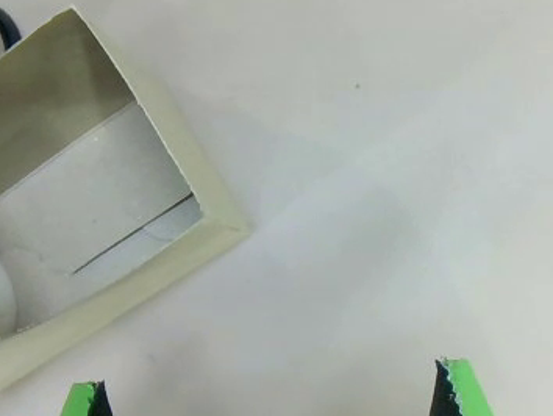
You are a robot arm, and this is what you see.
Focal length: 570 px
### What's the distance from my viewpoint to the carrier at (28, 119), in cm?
About 22 centimetres.

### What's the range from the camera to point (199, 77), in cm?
About 26 centimetres.

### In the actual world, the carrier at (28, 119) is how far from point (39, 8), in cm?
About 9 centimetres.

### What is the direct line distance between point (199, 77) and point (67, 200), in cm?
About 8 centimetres.

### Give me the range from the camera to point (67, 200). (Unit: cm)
About 26 centimetres.

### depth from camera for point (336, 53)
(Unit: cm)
About 25 centimetres.

